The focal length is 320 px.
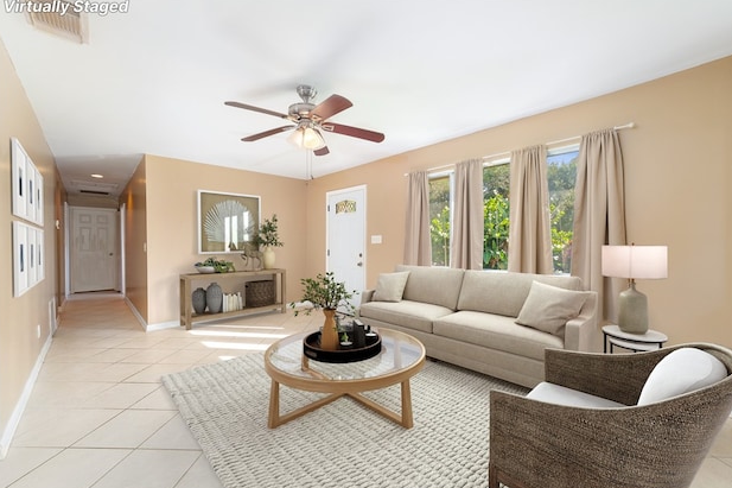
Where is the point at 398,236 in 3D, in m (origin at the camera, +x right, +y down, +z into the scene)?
(0.46, -0.10, 4.53)

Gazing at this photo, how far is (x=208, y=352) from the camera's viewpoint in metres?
3.43

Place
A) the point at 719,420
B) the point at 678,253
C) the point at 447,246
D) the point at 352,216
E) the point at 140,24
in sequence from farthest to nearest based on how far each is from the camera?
1. the point at 352,216
2. the point at 447,246
3. the point at 678,253
4. the point at 140,24
5. the point at 719,420

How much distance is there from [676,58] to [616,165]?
2.58 ft

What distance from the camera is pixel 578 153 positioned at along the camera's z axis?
2.93 metres

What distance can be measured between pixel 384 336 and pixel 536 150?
92.8 inches

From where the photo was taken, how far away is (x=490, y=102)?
2893 mm

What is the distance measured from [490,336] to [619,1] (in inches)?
88.5

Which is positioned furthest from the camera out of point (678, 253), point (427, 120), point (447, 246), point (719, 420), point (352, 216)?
point (352, 216)

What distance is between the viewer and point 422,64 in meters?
2.27

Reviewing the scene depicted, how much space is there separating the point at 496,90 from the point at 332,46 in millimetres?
1454

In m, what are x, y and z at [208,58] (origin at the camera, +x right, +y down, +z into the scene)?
(-1.08, -1.26, 2.18)

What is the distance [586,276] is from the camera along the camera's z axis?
2.79m

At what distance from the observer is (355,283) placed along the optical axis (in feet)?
16.9

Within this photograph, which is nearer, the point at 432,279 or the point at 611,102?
the point at 611,102

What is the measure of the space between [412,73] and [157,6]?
1609 millimetres

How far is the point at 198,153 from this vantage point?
4399 millimetres

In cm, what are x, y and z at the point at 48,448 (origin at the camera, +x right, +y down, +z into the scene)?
(-181, 117, 182)

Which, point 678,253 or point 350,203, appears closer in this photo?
point 678,253

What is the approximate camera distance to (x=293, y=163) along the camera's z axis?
4.95 m

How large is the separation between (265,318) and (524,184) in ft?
13.3

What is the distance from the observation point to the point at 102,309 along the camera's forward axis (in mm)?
5761

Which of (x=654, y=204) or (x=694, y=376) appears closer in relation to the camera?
(x=694, y=376)
